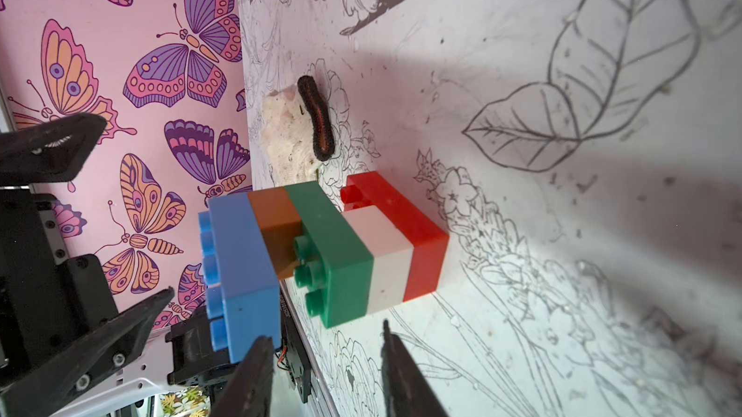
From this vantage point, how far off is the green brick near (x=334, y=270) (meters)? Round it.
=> 0.12
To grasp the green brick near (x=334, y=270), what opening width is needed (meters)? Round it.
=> 0.03
